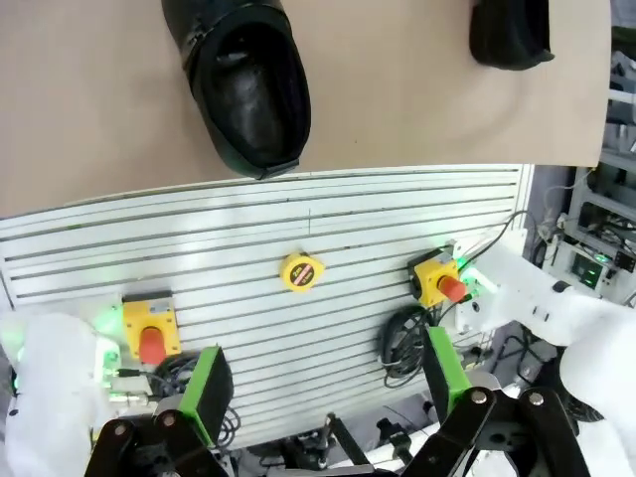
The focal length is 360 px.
- Setting something down next to the tape measure but not between the shoe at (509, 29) and the tape measure, which side of the tape measure should it go, right or left?
A: right B: left
- B
- In standard image coordinates, where y grows downward, which of the tape measure or the shoe has the larger y value?
A: the tape measure B: the shoe
- A
- If the tape measure and the shoe were lined up directly in front of the lens without changing how far each is from it, which would be at least partly hidden, the tape measure or the shoe?
A: the shoe B: the tape measure
- B
- Suppose a detector swapped the horizontal pixel positions of the tape measure and the shoe, with x growing rightward. Would the x-value it gives the shoe be too large or too small?
A: too large B: too small
- B
- With one ping from a sonar on the camera, would it pick up the echo off the tape measure before the one off the shoe?
A: yes B: no
- B
